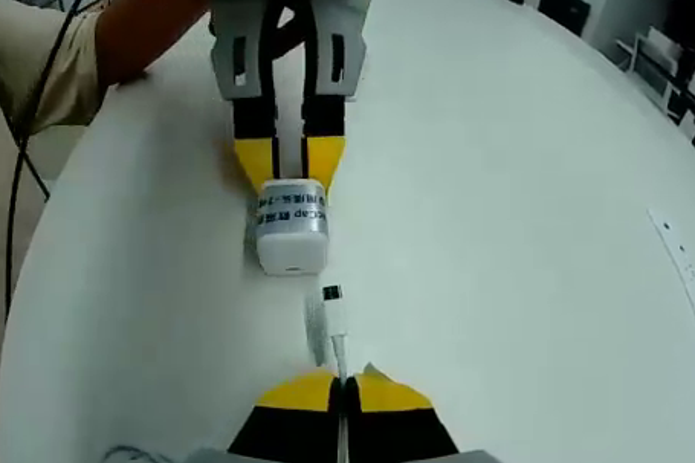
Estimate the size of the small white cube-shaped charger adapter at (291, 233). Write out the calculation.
True span: about 4.7 cm
Opposite edges: (291, 179), (291, 274)
Span in pixels = 274 - 179 = 95 px
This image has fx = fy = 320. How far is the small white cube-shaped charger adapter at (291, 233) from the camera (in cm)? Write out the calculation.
Distance = focal length * true span / span in pixels = 320 * 4.7 / 95 = 15.8 cm
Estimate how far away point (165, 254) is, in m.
0.171
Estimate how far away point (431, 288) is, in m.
0.174
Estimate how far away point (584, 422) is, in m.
0.120
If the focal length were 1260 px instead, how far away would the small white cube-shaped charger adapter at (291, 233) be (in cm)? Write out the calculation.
Distance = focal length * true span / span in pixels = 1260 * 4.7 / 95 = 62.3 cm
